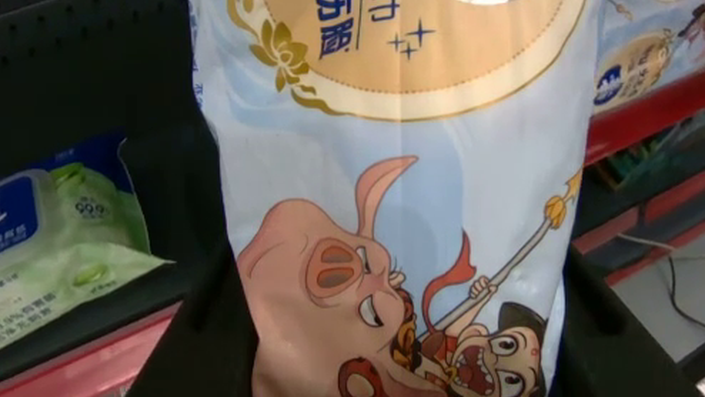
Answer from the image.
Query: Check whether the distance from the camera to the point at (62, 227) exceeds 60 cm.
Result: No.
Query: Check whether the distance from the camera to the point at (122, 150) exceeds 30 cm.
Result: Yes.
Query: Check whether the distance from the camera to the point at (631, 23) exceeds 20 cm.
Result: Yes.
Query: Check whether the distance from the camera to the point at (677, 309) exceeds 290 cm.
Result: No.
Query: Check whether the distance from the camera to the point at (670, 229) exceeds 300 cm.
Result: No.
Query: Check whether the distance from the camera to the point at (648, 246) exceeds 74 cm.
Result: Yes.
